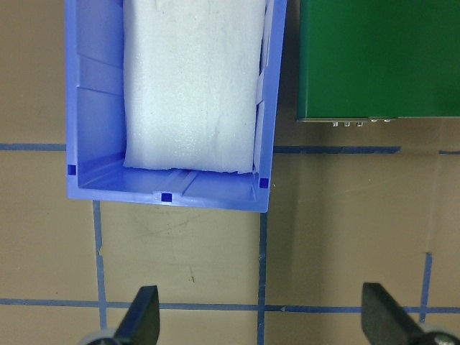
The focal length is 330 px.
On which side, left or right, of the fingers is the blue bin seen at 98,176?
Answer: Pretty sure it's left.
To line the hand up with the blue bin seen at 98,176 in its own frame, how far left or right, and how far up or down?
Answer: Move 16.1 centimetres to the left and 3.1 centimetres up.
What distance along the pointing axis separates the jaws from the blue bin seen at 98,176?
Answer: 20.8 centimetres ahead.
